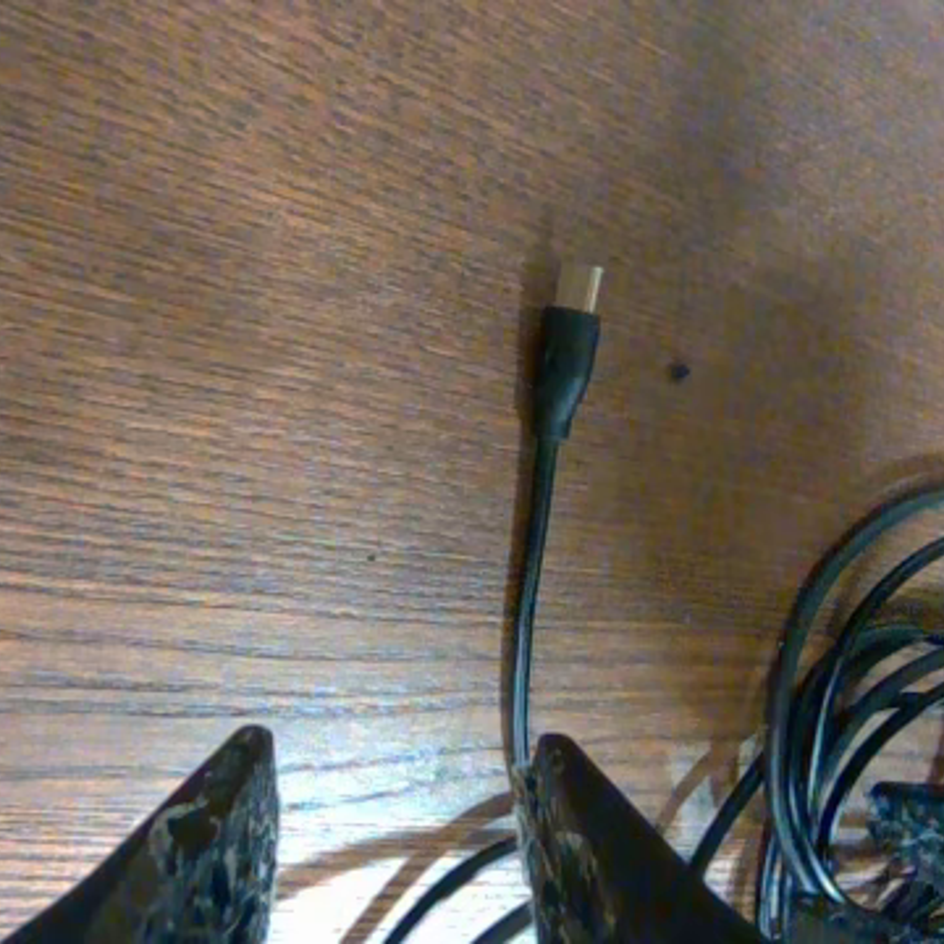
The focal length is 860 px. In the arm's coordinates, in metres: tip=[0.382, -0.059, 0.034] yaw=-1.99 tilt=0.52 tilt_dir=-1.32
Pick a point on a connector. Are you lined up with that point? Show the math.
Connector: at (567, 315)
Where the gripper would land: (298, 644)
Gap right in the image ~ 0.046 m
Gap up in the image ~ 0.053 m
Image right, in the arm's axes = (cos(yaw), sin(yaw)) = (cos(-1.99), sin(-1.99)) = (-0.407, -0.913)
Image up, in the arm's axes = (-sin(yaw), cos(yaw)) = (0.913, -0.407)
Move = gap right * image right + gap up * image up = 0.046 * (-0.407, -0.913) + 0.053 * (0.913, -0.407) = (0.030, -0.064) m
New position = tip + move = (0.382, -0.059) + (0.030, -0.064) = (0.412, -0.123) m
Length of the move = sqrt(0.030**2 + (-0.064)**2) = 0.071 m
Lined up (within 0.02 m)? 0.071 >= 0.02, so no
